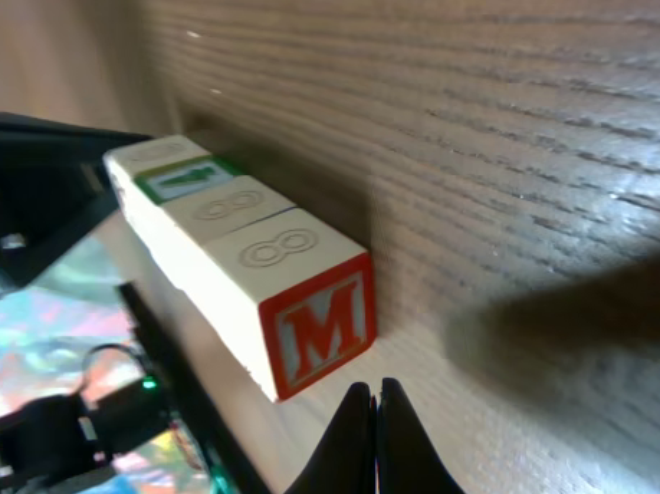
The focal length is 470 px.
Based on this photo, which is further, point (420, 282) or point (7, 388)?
point (7, 388)

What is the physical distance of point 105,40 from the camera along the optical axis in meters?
0.233

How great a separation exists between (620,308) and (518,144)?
26mm

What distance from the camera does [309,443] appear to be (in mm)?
211

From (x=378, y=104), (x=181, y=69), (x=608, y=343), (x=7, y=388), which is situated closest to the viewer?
(x=608, y=343)

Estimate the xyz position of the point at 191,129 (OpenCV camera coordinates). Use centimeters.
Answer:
(-5.1, -4.3, 17.7)

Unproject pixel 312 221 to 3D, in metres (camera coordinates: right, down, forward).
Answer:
(-0.004, -0.006, 0.116)

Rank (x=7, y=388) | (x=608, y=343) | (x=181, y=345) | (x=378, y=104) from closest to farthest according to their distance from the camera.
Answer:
(x=608, y=343) → (x=378, y=104) → (x=181, y=345) → (x=7, y=388)

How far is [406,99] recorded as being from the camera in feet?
0.252

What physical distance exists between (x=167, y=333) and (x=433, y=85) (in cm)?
48.6

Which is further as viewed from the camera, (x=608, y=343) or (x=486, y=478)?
(x=486, y=478)

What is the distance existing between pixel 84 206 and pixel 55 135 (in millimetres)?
29

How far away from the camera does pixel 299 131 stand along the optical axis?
11.1cm

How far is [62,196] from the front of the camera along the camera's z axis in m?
0.197

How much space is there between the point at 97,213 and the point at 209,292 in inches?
4.52

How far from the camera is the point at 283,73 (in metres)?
0.106

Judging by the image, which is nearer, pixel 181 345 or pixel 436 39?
pixel 436 39

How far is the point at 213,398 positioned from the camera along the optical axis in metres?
0.416

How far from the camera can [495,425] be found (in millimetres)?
90

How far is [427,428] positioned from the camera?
11.4 cm

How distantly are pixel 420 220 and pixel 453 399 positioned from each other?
42 mm

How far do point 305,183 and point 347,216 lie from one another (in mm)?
17

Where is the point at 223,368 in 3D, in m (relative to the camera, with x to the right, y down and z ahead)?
(-0.070, 0.081, 0.316)
